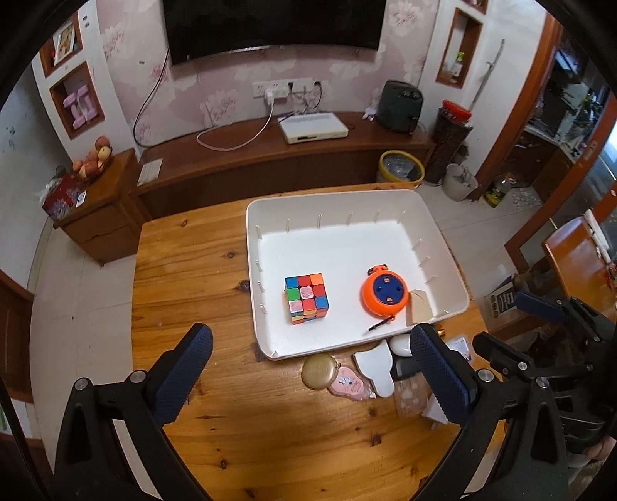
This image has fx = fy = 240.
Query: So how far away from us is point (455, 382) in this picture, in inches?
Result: approx. 2.5in
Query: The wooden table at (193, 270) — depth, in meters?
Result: approx. 0.391m
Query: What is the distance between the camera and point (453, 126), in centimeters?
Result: approx. 106.3cm
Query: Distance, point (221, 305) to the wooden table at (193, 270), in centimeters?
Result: approx. 8.9cm
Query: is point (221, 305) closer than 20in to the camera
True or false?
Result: true
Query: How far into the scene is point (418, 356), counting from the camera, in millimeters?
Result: approx. 96mm
